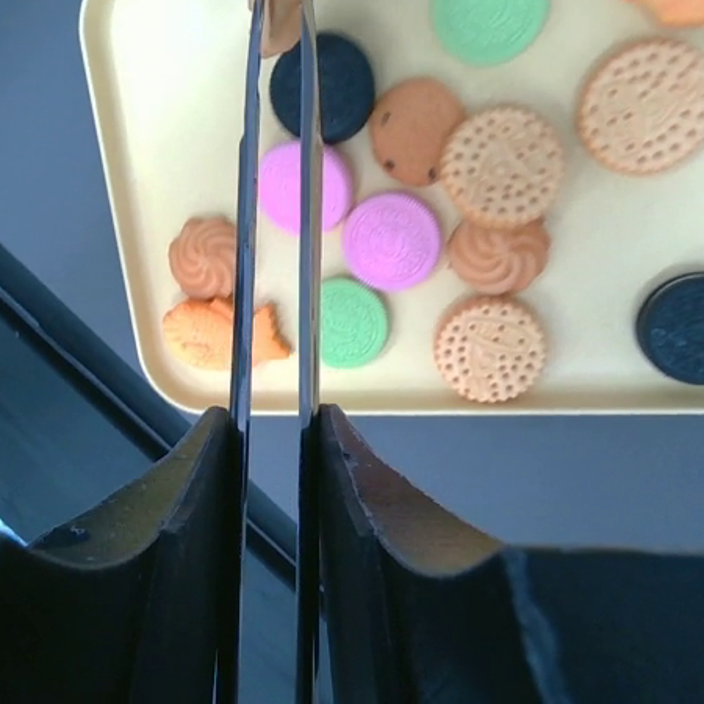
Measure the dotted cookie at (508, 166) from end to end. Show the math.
Physical span ≈ 4.9 cm
Edges: (441, 166), (563, 166)
Apparent span = 563 − 441 = 122 px
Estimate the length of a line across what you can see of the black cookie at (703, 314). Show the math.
Physical span ≈ 4.6 cm
Edges: (703, 274), (703, 385)
Apparent span = 385 − 274 = 111 px
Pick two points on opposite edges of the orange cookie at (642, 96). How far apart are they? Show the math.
Physical span ≈ 4.8 cm
Edges: (615, 55), (684, 159)
Apparent span = √((684 − 615)² + (159 − 55)²) = 125 px
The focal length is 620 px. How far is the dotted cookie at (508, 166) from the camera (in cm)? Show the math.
Depth = focal length × physical span ÷ apparent span = 620 × 4.9 ÷ 122 = 24.9 cm
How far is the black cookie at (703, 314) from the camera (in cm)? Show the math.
Depth = focal length × physical span ÷ apparent span = 620 × 4.6 ÷ 111 = 25.7 cm
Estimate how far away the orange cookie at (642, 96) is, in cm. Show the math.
Depth = focal length × physical span ÷ apparent span = 620 × 4.8 ÷ 125 = 23.8 cm
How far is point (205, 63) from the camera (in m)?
0.28
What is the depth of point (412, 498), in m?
0.09
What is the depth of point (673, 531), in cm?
28.5
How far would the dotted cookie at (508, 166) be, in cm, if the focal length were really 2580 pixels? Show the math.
Depth = focal length × physical span ÷ apparent span = 2580 × 4.9 ÷ 122 = 103.6 cm
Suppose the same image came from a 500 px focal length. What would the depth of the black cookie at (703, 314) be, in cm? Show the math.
Depth = focal length × physical span ÷ apparent span = 500 × 4.6 ÷ 111 = 20.7 cm
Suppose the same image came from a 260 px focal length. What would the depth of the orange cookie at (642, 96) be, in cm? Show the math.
Depth = focal length × physical span ÷ apparent span = 260 × 4.8 ÷ 125 = 10.0 cm
